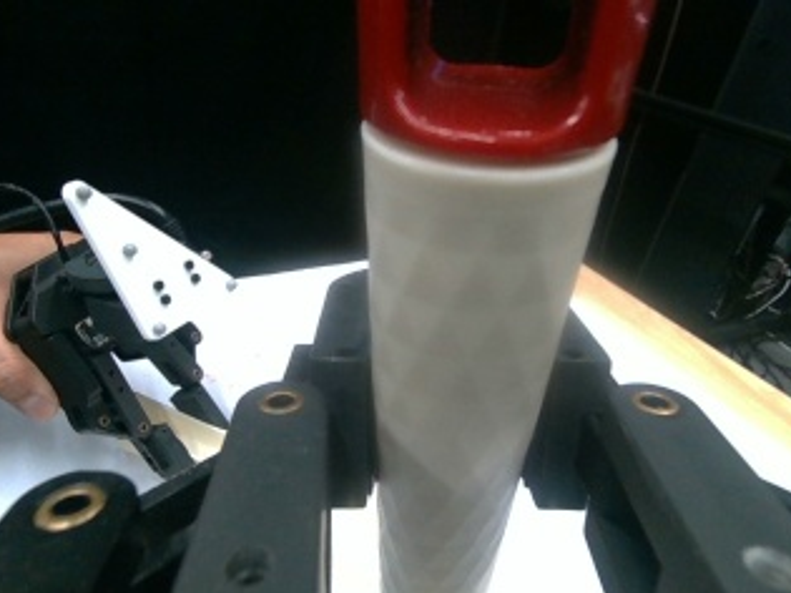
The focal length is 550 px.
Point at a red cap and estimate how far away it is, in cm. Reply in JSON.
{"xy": [503, 76], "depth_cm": 5.6}
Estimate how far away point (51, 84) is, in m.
0.957
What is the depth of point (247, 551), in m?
0.049
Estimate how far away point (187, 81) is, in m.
1.044
